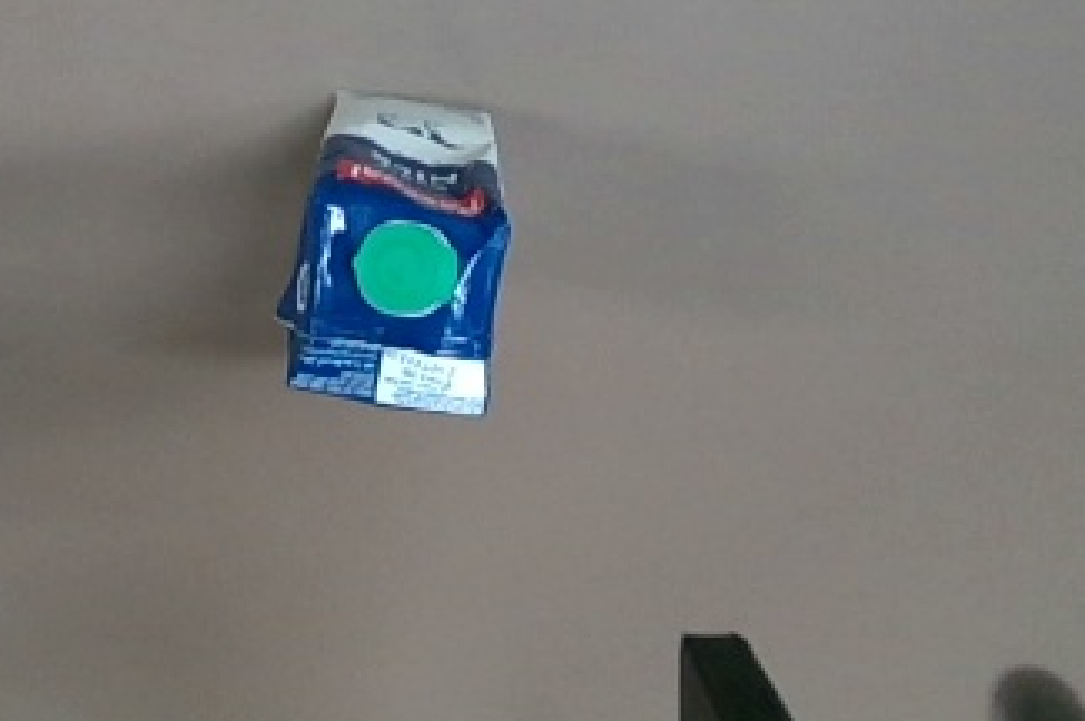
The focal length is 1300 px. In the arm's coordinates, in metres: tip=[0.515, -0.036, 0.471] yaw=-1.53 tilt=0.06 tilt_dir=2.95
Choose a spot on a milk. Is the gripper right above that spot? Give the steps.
Milk: pixel (395, 258)
Spot straight below the gripper: (355, 222)
Error right in the image ≈ 0.014 m
Error up in the image ≈ -0.011 m
Image right, in the arm's axes = (cos(yaw), sin(yaw)) = (cos(-1.53), sin(-1.53)) = (0.041, -0.999)
Image up, in the arm's axes = (-sin(yaw), cos(yaw)) = (0.999, 0.041)
Move = error right × image right + error up × image up = 0.014 × (0.041, -0.999) + (-0.011) × (0.999, 0.041) = (-0.010, -0.014) m
Target = tip + move = (0.515, -0.036) + (-0.010, -0.014) = (0.505, -0.050) m
Length of the move = √((-0.010)² + (-0.014)²) = 0.017 m
Lined up (within 0.02 m)? 0.017 < 0.02, so yes
